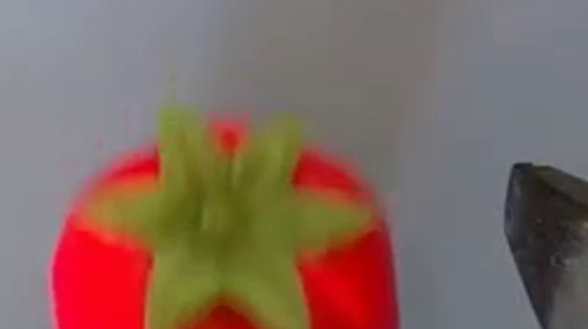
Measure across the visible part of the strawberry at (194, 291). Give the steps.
Actual span ≈ 6.0 cm
Edges: (54, 291), (393, 291)
Span in pixels = 393 - 54 = 339 px
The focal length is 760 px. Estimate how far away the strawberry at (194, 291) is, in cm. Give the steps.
Distance from the camera = focal length × actual span / span in pixels = 760 × 6.0 / 339 = 13.5 cm
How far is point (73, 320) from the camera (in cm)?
13.3
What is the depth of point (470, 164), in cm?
19.1
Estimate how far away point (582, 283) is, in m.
0.089
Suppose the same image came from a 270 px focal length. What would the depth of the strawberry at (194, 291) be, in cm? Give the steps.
Distance from the camera = focal length × actual span / span in pixels = 270 × 6.0 / 339 = 4.8 cm
